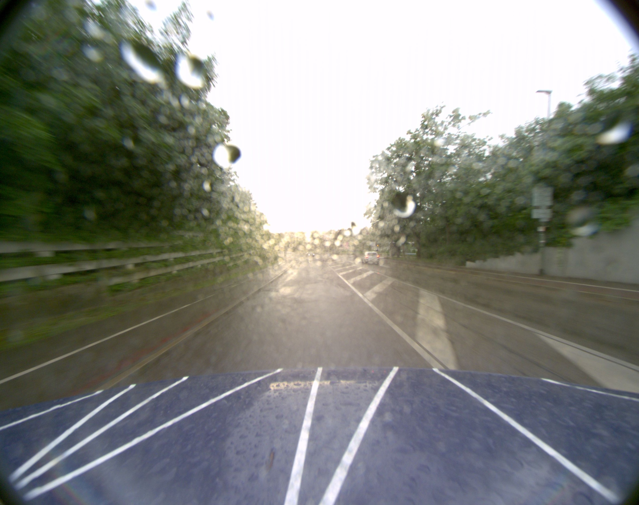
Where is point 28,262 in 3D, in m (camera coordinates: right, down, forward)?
(-7.03, 0.19, 5.40)

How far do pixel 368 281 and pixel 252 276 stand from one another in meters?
8.27

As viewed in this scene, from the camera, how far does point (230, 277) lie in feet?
50.6

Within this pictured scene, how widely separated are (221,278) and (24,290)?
9.37 m

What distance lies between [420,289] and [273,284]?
7487mm

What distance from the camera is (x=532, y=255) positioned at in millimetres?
11054

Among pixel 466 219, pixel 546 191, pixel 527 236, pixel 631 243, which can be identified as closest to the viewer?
pixel 631 243

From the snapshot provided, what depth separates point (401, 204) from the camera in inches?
989

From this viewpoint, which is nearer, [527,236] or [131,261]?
[131,261]

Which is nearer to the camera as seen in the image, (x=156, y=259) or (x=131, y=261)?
(x=131, y=261)

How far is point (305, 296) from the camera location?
8.54 metres

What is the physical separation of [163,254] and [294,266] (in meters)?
18.4

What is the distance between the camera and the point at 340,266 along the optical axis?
83.8ft

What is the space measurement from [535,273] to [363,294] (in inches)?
361

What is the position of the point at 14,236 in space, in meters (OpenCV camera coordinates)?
(-6.92, -0.42, 5.06)

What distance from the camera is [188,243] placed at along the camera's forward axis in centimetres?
1246

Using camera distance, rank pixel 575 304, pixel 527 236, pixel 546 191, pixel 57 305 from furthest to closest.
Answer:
pixel 527 236
pixel 546 191
pixel 575 304
pixel 57 305

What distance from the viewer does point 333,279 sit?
13765mm

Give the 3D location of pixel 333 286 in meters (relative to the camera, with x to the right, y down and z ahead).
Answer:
(0.62, 1.56, 11.20)

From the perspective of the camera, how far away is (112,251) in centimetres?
763

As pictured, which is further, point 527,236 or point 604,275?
point 527,236

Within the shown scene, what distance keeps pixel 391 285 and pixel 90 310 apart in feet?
35.7

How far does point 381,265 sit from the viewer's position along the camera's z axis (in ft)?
80.9
